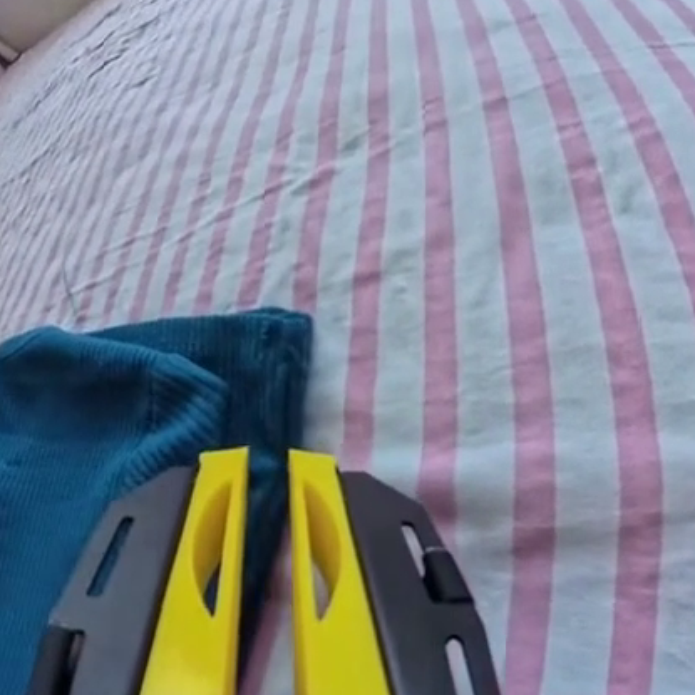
**Relative to the camera, is the spot at (230, 121) farther off than the spot at (662, 319)? Answer in JSON.**
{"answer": true}

**Which is nearer to us in this shot, the spot at (136, 173) or the spot at (270, 424)? Answer in JSON.**
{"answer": "spot at (270, 424)"}

**Can you tell how far the spot at (588, 206) is from the camera, in inches? Round it. Answer in JSON.**
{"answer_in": 9}

